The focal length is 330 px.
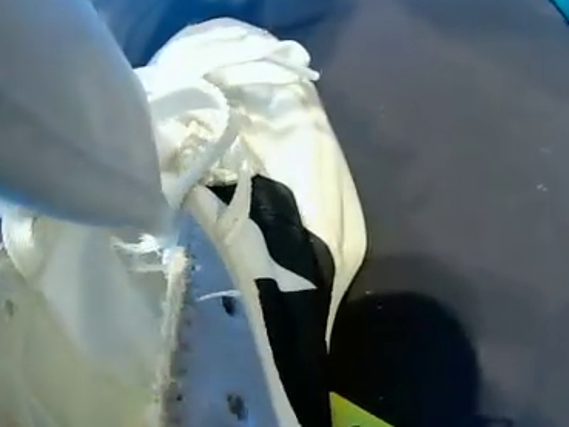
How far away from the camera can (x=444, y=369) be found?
11.3 cm

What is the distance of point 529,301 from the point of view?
0.110 metres

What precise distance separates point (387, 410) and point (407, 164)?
115 millimetres

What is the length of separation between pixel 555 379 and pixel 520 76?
17.2cm

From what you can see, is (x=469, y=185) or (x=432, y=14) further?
(x=432, y=14)

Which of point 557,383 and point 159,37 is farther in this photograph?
point 159,37

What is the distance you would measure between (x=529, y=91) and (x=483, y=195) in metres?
0.084

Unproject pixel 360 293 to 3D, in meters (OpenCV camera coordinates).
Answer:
(0.033, 0.035, 0.136)

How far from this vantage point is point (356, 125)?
0.541 feet

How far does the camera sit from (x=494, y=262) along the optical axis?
4.78 inches

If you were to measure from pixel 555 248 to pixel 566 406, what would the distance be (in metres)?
0.076

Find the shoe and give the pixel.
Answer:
[267, 159]

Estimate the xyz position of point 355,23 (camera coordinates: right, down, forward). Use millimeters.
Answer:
(44, -135, 195)

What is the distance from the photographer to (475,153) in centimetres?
14.1

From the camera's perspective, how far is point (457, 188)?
0.452 ft

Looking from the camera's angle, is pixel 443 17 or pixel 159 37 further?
pixel 159 37

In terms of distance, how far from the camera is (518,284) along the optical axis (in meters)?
0.114

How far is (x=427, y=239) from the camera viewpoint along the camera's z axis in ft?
0.441
